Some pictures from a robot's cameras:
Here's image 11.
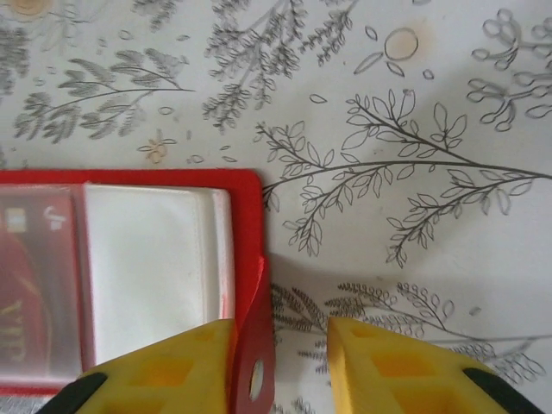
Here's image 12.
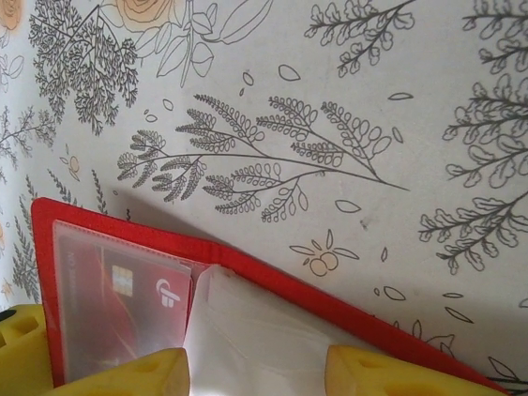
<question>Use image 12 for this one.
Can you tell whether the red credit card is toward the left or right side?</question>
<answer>Left</answer>
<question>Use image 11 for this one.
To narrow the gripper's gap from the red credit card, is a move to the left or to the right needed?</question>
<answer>Left</answer>
